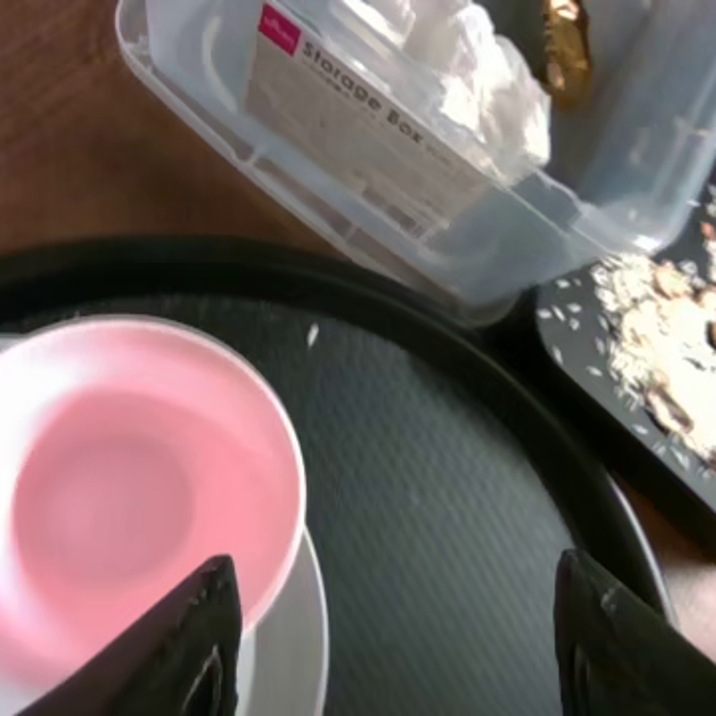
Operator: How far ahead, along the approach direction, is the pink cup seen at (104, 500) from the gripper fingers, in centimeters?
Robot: 9.5
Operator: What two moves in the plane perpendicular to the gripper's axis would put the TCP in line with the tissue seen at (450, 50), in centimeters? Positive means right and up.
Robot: 1.9, 7.0
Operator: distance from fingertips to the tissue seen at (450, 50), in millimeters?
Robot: 218
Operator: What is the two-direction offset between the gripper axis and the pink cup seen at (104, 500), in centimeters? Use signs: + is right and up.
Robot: -9.5, -6.0
